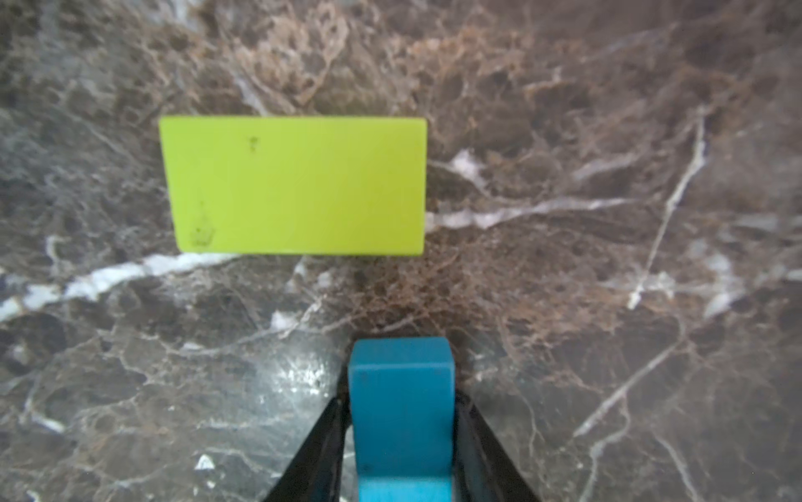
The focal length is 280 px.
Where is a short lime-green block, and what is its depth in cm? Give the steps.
Position in the image: (305, 185)
Edge pixels: (168, 184), (424, 186)
Apparent size = sqrt((424 - 168)**2 + (186 - 184)**2) = 256 px
True size ~ 6.0 cm
Depth = focal length * true size / apparent size = 280 * 6.0 / 256 = 6.6 cm
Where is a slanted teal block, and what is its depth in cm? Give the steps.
Position in the image: (399, 370)
Edge pixels: (352, 419), (453, 419)
Apparent size = 453 - 352 = 101 px
True size ~ 2.8 cm
Depth = focal length * true size / apparent size = 280 * 2.8 / 101 = 7.8 cm
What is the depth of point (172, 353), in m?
0.093
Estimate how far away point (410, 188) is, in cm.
6.5
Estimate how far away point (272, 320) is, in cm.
9.0
